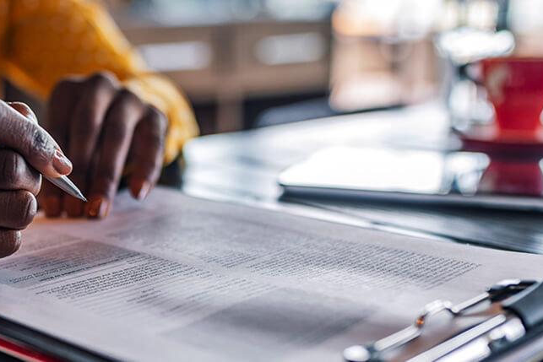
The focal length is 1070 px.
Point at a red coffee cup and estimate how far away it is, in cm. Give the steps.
Position in the image: (518, 90)
Opposite edges: (505, 132), (529, 57)
Size in pixels = √((529 - 505)² + (132 - 57)²) = 79 px
True size ≈ 6.6 cm
Depth = focal length · true size / size in pixels = 1070 · 6.6 / 79 = 89.4 cm
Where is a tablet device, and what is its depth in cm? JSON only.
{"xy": [454, 180], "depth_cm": 77.1}
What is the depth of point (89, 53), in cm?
111.3
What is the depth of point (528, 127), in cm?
92.5
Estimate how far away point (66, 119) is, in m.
0.74
